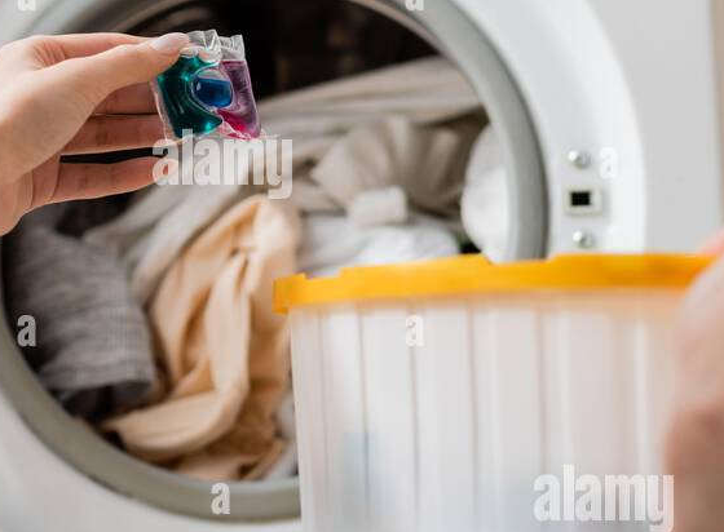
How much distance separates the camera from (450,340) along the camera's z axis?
0.62 metres

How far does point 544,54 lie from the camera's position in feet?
2.98

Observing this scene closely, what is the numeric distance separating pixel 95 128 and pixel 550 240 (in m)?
0.30

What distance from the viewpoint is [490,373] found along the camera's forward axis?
0.61 m

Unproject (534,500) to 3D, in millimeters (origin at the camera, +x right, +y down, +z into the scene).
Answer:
(75, 103, 608)

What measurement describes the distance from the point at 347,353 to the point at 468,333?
7cm

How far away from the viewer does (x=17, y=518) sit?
917 mm

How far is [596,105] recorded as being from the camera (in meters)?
0.90

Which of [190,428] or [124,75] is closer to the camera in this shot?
[124,75]

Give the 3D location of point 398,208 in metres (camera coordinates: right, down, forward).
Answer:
(0.03, -0.05, 1.09)

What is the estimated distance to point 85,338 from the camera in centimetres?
100

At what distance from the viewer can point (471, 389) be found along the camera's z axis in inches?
24.5

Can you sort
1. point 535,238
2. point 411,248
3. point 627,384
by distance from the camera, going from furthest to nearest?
1. point 411,248
2. point 535,238
3. point 627,384

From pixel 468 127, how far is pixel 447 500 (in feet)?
1.93

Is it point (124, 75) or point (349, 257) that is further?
point (349, 257)

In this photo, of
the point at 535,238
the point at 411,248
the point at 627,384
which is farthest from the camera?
the point at 411,248

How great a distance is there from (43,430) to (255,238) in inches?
9.3

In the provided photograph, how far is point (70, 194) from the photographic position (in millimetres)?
780

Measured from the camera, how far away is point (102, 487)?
0.92m

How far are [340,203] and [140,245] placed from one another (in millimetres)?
170

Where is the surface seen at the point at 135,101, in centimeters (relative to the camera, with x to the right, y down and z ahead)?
(-14, -10, 80)

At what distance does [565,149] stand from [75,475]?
399mm
